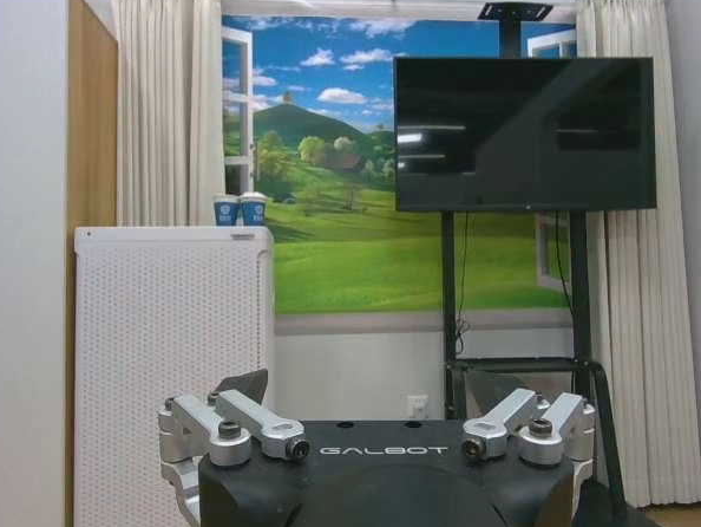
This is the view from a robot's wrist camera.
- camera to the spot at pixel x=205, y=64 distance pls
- That's 177.0 cm.
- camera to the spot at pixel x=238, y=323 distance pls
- That's 137.1 cm.
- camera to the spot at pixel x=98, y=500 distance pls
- That's 131.7 cm.
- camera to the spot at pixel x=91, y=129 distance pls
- That's 151.2 cm.
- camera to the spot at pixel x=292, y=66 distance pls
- That's 192.4 cm.
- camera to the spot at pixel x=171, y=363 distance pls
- That's 135.0 cm.
